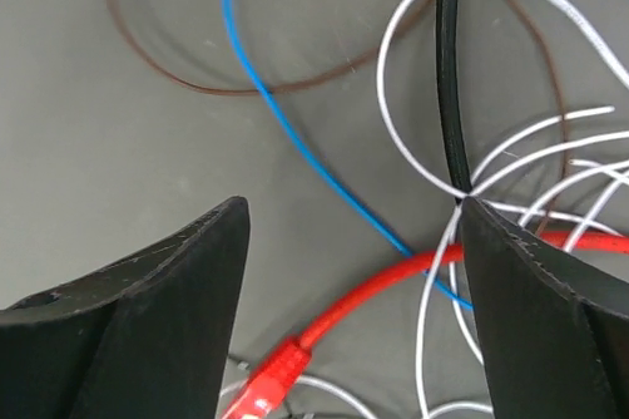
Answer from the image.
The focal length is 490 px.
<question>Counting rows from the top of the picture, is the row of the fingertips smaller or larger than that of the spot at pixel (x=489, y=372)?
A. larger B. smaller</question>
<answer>B. smaller</answer>
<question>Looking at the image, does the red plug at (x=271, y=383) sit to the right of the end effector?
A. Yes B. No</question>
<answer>B. No</answer>
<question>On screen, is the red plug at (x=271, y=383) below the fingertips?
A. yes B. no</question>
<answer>A. yes</answer>
